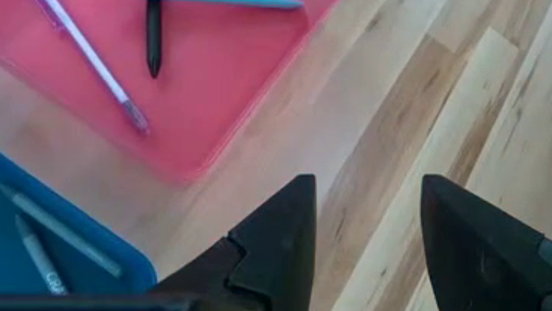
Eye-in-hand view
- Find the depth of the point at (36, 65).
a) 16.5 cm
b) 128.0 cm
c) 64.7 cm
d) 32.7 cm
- d) 32.7 cm
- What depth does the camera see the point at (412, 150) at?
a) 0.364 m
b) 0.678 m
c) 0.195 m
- a) 0.364 m
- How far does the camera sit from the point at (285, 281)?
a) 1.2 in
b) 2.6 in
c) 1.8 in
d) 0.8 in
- b) 2.6 in
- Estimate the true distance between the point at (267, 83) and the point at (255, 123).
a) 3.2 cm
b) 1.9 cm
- a) 3.2 cm
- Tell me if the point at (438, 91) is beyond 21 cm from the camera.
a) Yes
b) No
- a) Yes
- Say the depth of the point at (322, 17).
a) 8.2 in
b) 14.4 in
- b) 14.4 in
